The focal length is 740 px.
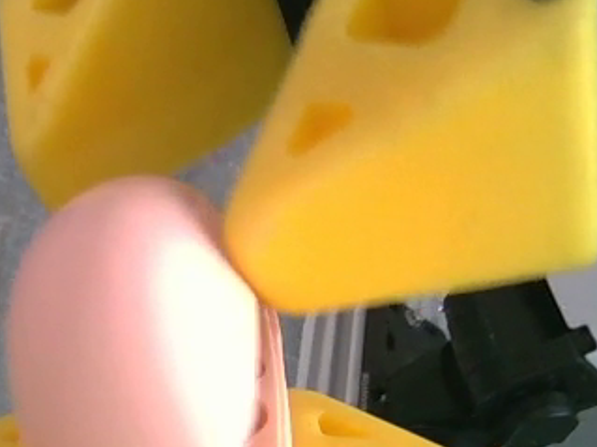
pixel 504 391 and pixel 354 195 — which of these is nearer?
pixel 354 195

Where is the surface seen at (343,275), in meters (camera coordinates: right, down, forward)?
(0.004, 0.005, 0.075)

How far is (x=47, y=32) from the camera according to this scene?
0.093m

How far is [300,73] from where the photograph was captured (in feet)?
0.236

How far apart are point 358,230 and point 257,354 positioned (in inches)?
0.59

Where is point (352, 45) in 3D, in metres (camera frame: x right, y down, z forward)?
(0.005, -0.017, 0.070)

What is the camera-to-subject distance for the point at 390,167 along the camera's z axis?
6.8cm

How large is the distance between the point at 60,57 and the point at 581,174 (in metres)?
0.061

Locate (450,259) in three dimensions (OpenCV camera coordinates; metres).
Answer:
(0.015, 0.003, 0.077)

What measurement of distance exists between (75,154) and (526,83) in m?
0.054

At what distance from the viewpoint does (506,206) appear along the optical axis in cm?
7.4

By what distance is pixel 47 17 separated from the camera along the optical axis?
9.4 cm

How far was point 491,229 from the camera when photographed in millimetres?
76

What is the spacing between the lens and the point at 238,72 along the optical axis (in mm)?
118

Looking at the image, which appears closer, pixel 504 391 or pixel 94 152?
pixel 94 152

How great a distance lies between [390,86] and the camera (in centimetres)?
6.7

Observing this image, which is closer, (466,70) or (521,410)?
(466,70)

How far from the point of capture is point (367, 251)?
2.90 inches

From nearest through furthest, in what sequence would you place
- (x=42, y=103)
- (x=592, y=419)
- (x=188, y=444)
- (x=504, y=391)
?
(x=188, y=444) → (x=42, y=103) → (x=504, y=391) → (x=592, y=419)

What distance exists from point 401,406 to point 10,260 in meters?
0.254

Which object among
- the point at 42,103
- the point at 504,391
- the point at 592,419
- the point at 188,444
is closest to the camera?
the point at 188,444

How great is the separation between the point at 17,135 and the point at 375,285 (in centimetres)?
4.7
